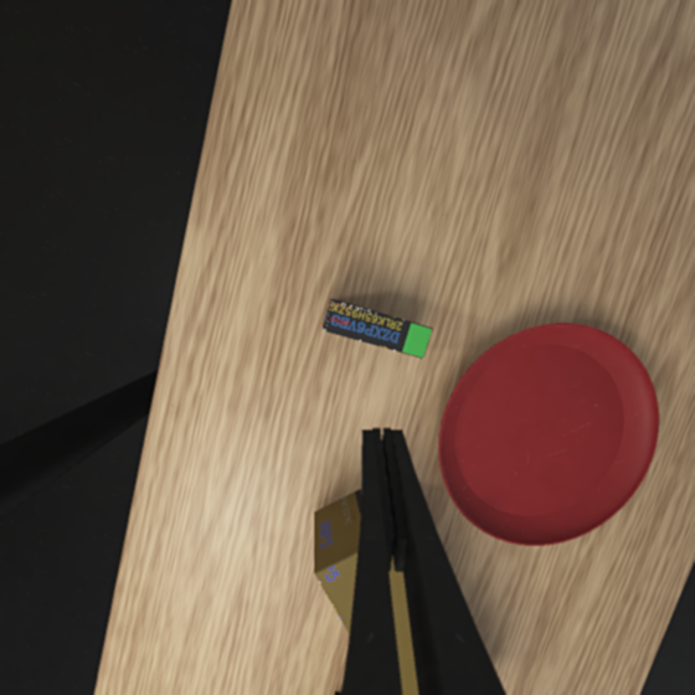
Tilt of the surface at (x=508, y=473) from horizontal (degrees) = 0
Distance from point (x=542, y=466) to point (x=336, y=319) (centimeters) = 22.0
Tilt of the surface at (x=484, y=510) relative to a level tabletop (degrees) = 26
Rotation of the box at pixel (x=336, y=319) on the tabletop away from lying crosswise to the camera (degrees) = 16
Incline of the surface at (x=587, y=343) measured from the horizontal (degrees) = 29
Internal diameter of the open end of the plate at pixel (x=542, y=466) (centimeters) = 18.2
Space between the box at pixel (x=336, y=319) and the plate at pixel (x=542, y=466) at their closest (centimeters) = 4.1
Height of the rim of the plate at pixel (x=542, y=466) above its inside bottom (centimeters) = 1.3
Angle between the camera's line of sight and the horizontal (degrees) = 80
